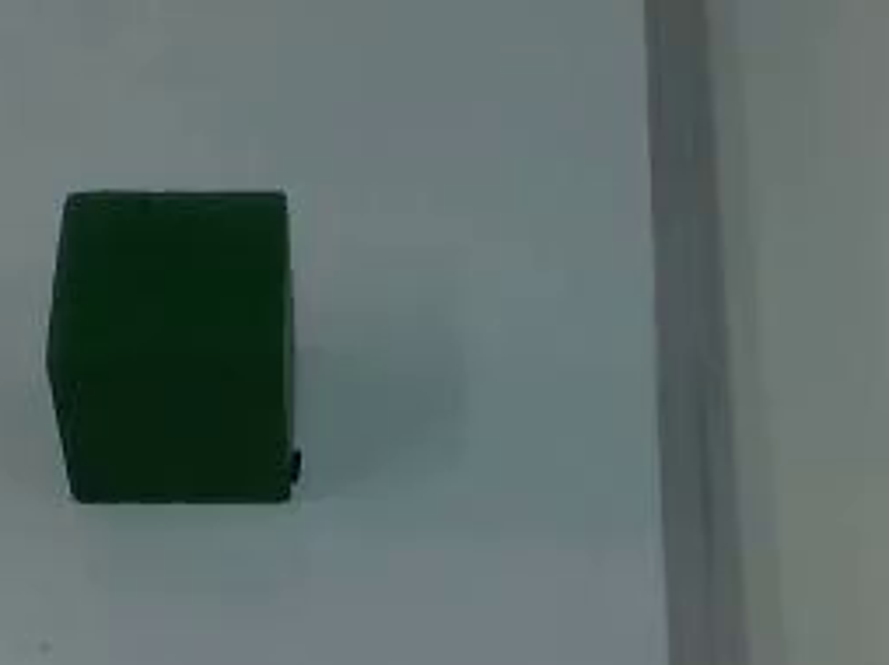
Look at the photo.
The physical width of the green cube located at (173, 292) comes out to 0.049 m.
The distance from the camera to the green cube located at (173, 292) is 0.439 m.
